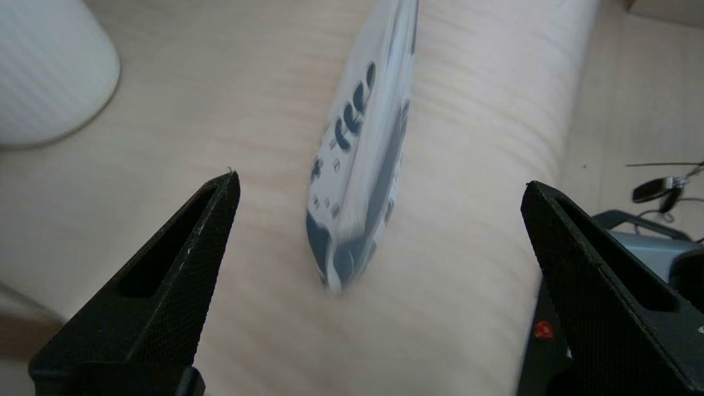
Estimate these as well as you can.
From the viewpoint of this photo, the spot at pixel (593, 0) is 27.0 centimetres away.
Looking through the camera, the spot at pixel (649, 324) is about 6.8 centimetres away.
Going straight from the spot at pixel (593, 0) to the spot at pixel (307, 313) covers 28.7 centimetres.
